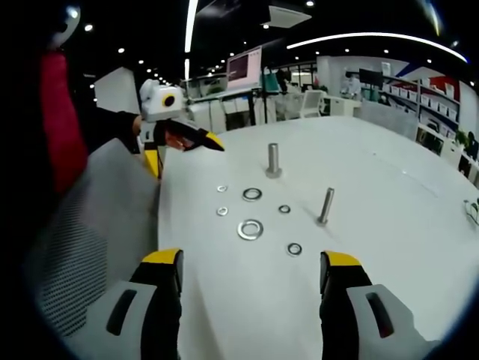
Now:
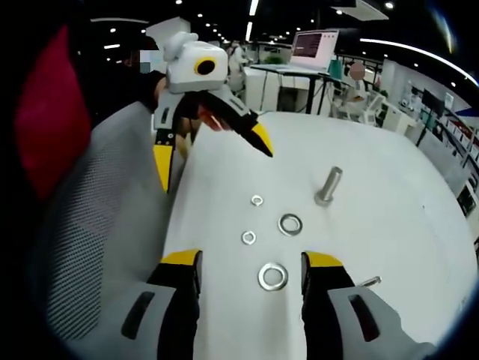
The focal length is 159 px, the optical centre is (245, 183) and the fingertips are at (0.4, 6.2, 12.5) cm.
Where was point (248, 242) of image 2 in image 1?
[223, 214]
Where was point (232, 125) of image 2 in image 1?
[191, 139]
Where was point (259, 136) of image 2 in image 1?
[211, 138]
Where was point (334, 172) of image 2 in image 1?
[271, 146]
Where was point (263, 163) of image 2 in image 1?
[220, 164]
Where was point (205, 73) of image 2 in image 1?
[169, 105]
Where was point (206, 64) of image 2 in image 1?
[169, 99]
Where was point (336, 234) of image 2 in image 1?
[291, 190]
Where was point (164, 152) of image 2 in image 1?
[152, 155]
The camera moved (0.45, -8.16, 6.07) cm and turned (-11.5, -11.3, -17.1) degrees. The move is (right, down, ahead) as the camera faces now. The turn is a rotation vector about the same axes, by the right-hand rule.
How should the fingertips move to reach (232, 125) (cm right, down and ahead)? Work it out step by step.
In image 1: (191, 139)
Lens distortion: too large to triangulate
Estimated depth ≈ 21.0 cm
Right of the camera ≈ -1.8 cm
Down from the camera ≈ -8.0 cm
From the fingertips = (right, down, depth) − fingertips = (-1.8, -8.0, 21.0) − (0.4, 6.2, 12.5) = (-2.2, -14.2, 8.5) cm
Between the fingers? no
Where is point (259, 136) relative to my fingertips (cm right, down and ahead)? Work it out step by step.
In image 1: (211, 138)
Lens distortion: small
Without the rotation = (211, 138) rotated by (11.5, 11.3, 17.1) degrees = (262, 98)
Disparity in y = 98 − 136 = -38 px
Pixels from centre = 98 − 183 = -85 px
Depth = (focal length × move down − pixels from centre × move ahead) ÷ disparity = (159 × (-8.16) − (-85) × 6.07) ÷ (-38) = (-1297.44 − (-515.95)) ÷ (-38) = -781.49 ÷ (-38) = 20.6 cm
Right of the camera ≈ 1.8 cm
Down from the camera ≈ -6.3 cm
From the fingertips = (right, down, depth) − fingertips = (1.8, -6.3, 20.6) − (0.4, 6.2, 12.5) = (1.4, -12.5, 8.1) cm
Between the fingers? no
